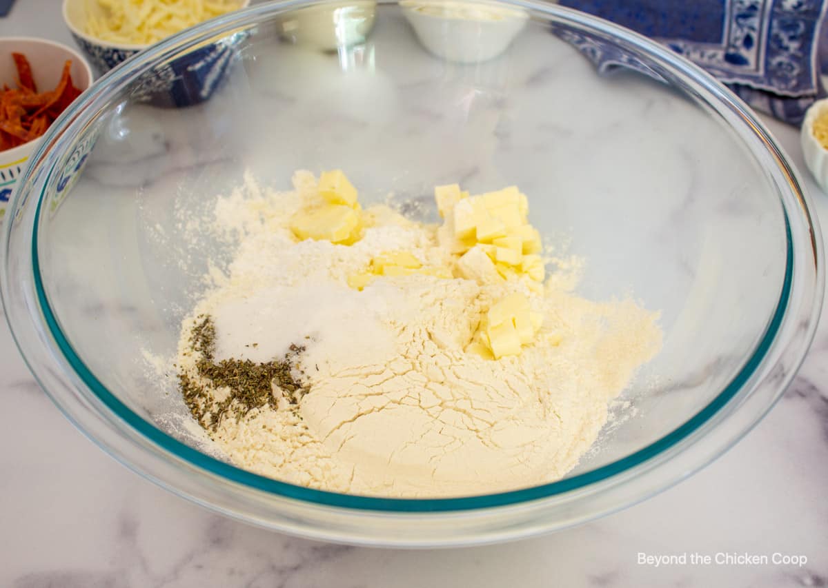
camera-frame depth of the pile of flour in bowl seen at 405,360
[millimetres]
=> Approx. 352 mm
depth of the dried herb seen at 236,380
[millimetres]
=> Approx. 343 mm
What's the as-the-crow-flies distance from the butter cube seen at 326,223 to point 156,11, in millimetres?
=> Approx. 148 mm
